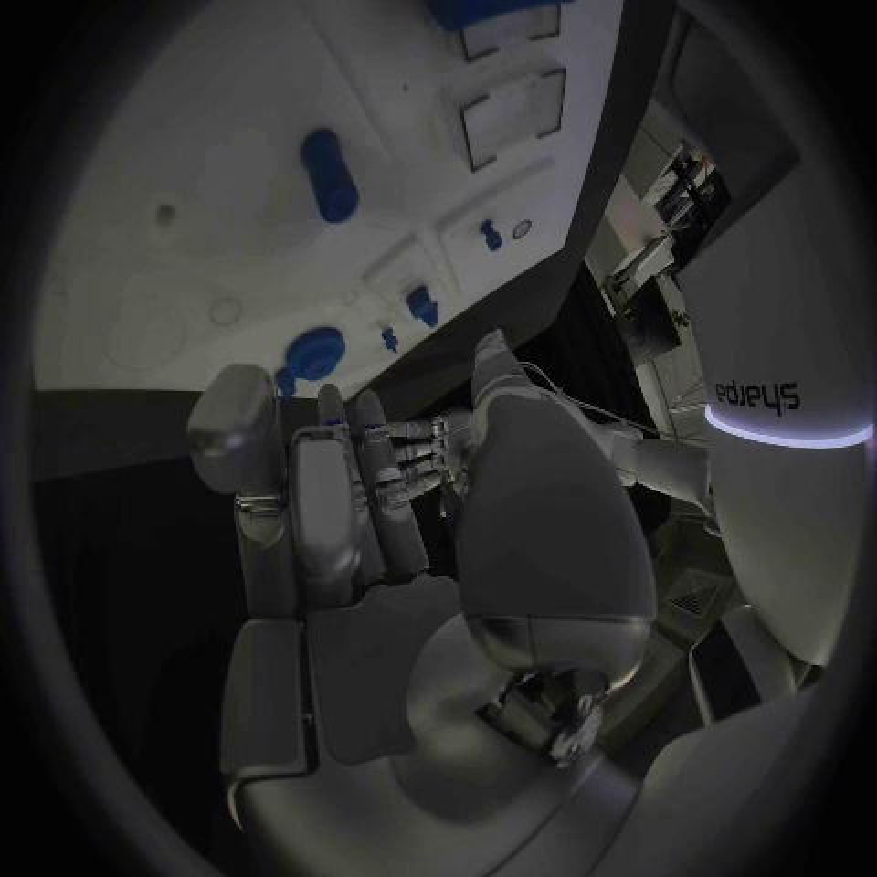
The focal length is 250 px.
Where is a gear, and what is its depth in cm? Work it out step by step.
Pixel: (313, 353)
Opposite edges: (315, 329), (315, 380)
Apparent size = 380 - 329 = 51 px
True size: about 4.3 cm
Depth = focal length * true size / apparent size = 250 * 4.3 / 51 = 21.1 cm
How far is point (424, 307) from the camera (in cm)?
22.1
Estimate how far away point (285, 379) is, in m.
0.22
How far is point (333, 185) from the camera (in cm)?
6.8
